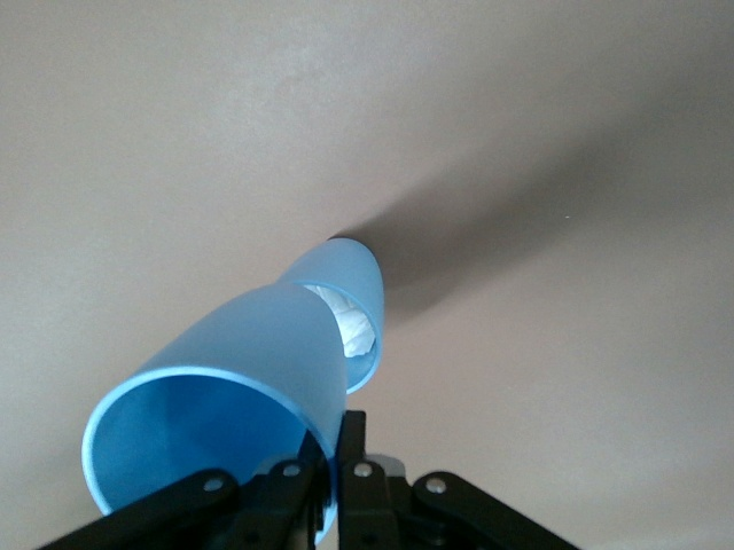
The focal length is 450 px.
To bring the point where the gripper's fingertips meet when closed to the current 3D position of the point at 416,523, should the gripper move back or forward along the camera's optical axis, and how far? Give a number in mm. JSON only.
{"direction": "back", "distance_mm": 57}

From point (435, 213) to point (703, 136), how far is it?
0.175 meters

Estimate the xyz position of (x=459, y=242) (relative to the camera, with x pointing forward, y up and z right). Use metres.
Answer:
(0.326, 0.025, 0.066)

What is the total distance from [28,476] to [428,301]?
0.507m

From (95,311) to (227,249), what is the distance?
0.148 meters

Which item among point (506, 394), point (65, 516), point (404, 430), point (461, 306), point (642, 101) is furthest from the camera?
point (65, 516)

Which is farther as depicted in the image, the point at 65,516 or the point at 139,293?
the point at 65,516

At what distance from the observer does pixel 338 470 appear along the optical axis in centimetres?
12.5

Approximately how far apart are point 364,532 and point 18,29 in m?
0.389

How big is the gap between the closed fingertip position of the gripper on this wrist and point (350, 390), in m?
0.088

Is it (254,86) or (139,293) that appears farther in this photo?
(139,293)

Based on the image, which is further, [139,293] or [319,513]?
[139,293]

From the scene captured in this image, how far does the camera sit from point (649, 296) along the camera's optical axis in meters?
0.325

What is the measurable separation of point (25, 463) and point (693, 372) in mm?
671

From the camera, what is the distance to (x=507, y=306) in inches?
13.48

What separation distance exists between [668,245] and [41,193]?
18.72 inches

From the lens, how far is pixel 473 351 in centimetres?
36.2

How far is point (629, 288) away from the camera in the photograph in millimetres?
325

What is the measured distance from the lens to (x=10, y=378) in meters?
0.441

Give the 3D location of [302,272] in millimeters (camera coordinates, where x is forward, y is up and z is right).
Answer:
(258, 3, -39)

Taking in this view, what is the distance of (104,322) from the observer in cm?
39.7

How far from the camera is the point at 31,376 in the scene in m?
0.436

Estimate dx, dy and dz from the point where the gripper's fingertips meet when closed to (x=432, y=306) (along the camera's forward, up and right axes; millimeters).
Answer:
(187, 36, 60)

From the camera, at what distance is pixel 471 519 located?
97 mm

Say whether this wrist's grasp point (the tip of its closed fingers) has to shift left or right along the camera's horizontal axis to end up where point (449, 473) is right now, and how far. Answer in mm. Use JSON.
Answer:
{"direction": "right", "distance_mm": 31}

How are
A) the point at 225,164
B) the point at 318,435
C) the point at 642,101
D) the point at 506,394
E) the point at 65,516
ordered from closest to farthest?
the point at 318,435 → the point at 642,101 → the point at 225,164 → the point at 506,394 → the point at 65,516

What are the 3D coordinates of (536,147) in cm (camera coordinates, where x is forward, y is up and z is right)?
(29.3, 8.6, 11.0)
